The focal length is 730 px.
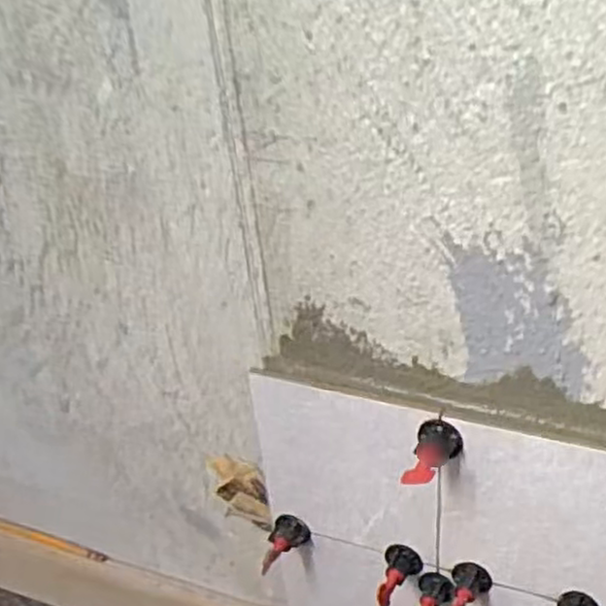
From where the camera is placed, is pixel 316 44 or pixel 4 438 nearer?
pixel 316 44

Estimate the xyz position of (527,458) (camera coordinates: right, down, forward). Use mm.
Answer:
(148, 102, 457)

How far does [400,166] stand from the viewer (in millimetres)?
437

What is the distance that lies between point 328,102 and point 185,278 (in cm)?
18.0

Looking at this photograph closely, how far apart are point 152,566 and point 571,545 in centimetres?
47.0

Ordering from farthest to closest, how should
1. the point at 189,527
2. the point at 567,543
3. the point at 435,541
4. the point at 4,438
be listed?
the point at 4,438 > the point at 189,527 > the point at 435,541 > the point at 567,543

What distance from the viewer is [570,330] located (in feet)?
1.394

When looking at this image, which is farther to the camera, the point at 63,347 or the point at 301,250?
the point at 63,347

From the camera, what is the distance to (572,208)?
0.396 meters

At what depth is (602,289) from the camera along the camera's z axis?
0.405 meters

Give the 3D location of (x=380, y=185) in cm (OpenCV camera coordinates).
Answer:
(4.8, -6.6, 44.9)

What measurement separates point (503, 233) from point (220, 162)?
0.186 metres

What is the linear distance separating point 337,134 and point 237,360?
19.4cm

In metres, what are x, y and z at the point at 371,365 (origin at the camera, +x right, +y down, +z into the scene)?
(0.049, 0.045, 0.513)

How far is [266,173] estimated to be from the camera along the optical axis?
48.4 centimetres

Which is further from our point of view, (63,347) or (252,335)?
(63,347)

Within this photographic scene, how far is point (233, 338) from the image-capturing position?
1.828ft

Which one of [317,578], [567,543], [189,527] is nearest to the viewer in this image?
[567,543]

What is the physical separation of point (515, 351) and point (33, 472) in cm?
57.6

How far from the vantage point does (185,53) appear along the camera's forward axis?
47.6 centimetres

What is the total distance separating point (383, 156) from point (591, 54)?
12.6 centimetres

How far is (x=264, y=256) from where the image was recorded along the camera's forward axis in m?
0.517

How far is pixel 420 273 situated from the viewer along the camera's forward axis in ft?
1.510
